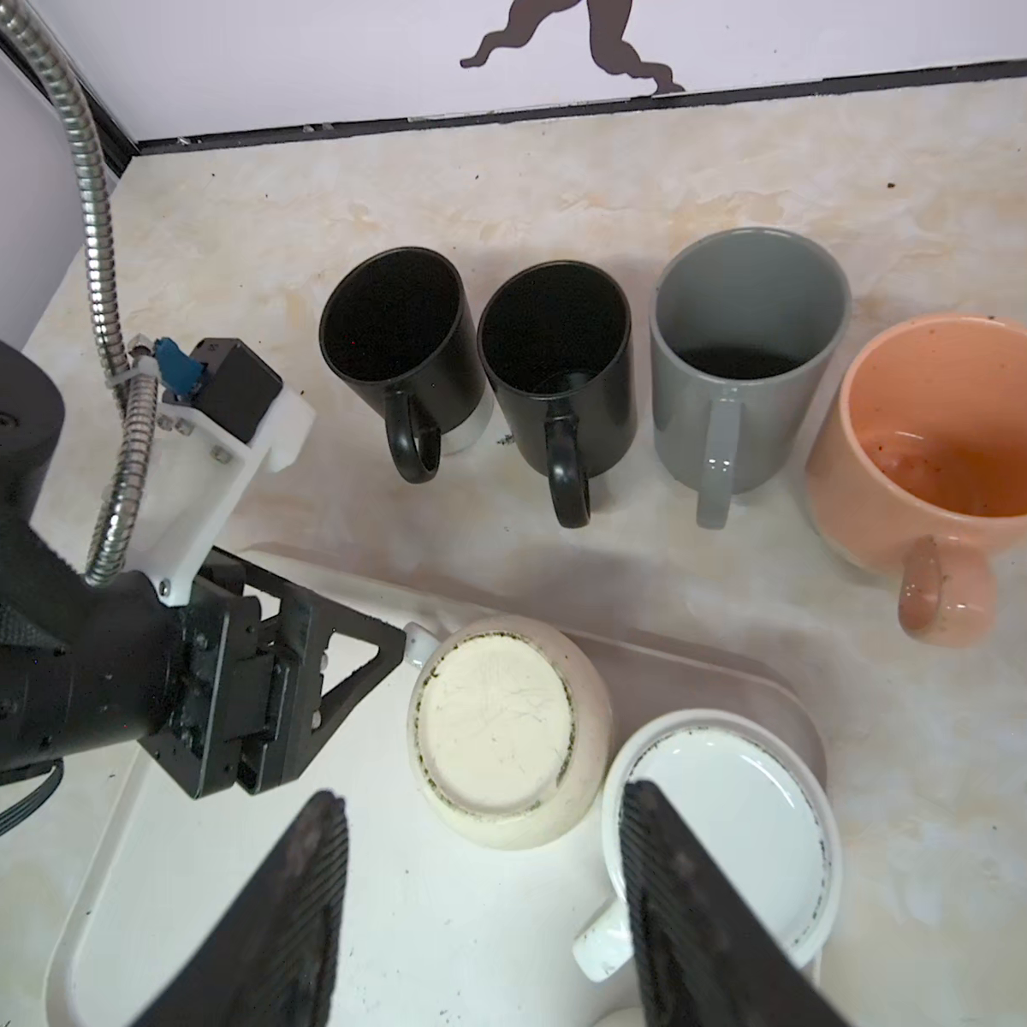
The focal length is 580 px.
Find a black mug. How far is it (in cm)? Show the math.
Position in the image: (558, 315)
Edge pixels: (528, 268), (611, 468)
Span in pixels = sqrt((611 - 528)^2 + (468 - 268)^2) = 217 px
Actual span: about 11.9 cm
Depth = focal length * actual span / span in pixels = 580 * 11.9 / 217 = 31.8 cm
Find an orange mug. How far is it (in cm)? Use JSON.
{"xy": [963, 447], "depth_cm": 28.9}
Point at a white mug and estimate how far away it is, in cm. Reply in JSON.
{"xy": [746, 793], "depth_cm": 20.7}
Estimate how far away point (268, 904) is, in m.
0.068
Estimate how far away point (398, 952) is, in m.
0.291
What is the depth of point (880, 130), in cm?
39.9
